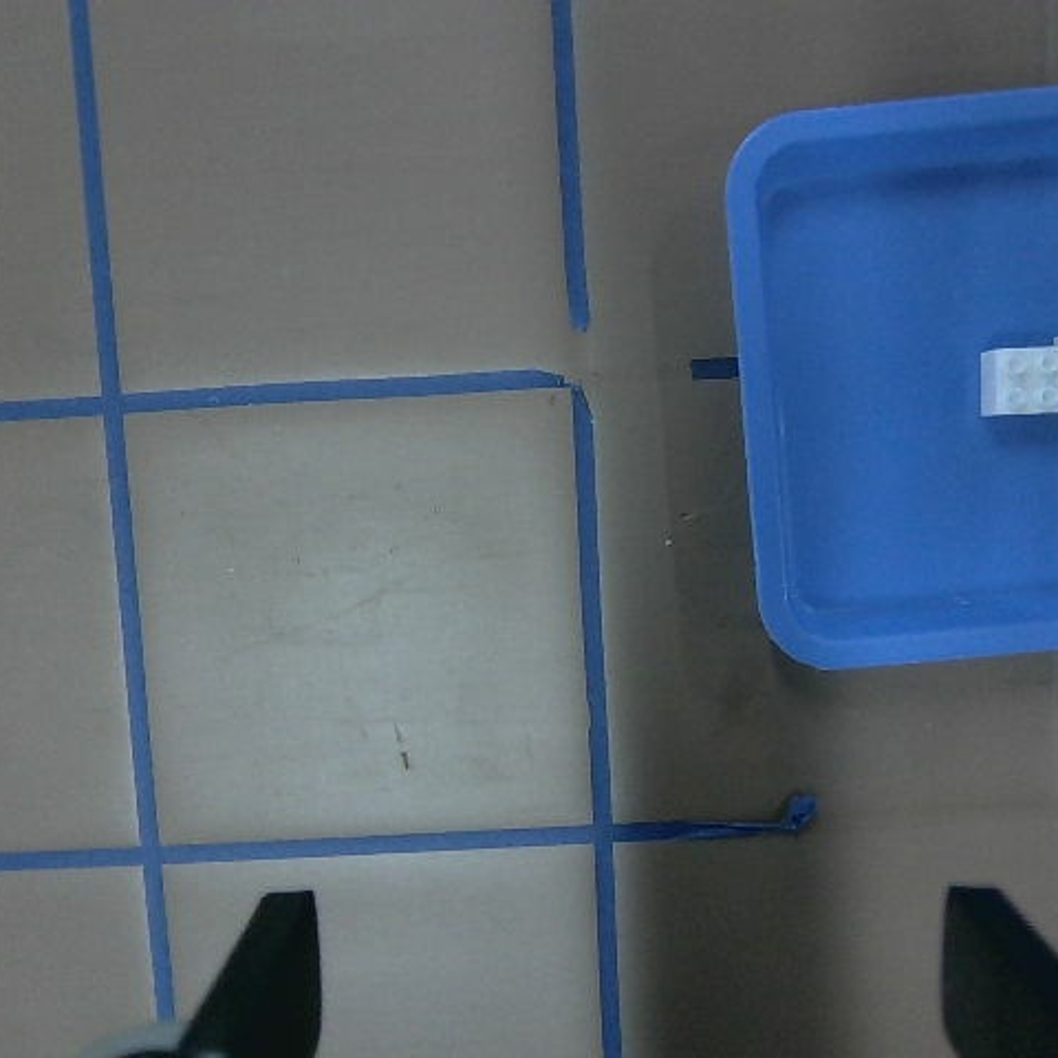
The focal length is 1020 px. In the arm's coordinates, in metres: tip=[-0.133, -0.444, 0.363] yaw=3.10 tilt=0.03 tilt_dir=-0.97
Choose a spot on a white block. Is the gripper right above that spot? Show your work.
White block: at (1023, 380)
Spot straight below the gripper: (594, 584)
Gap right in the picture: about 0.210 m
Gap up in the picture: about 0.102 m
Picture right, in the arm's axes = (cos(yaw), sin(yaw)) = (cos(3.10), sin(3.10)) = (-0.999, 0.042)
Picture up, in the arm's axes = (-sin(yaw), cos(yaw)) = (-0.042, -0.999)
Move = gap right * picture right + gap up * picture up = 0.210 * (-0.999, 0.042) + 0.102 * (-0.042, -0.999) = (-0.214, -0.093) m
Goal = tip + move = (-0.133, -0.444) + (-0.214, -0.093) = (-0.347, -0.537) m
Length of the move = sqrt((-0.214)^2 + (-0.093)^2) = 0.233 m
Lined up (within 0.02 m)? 0.233 >= 0.02, so no
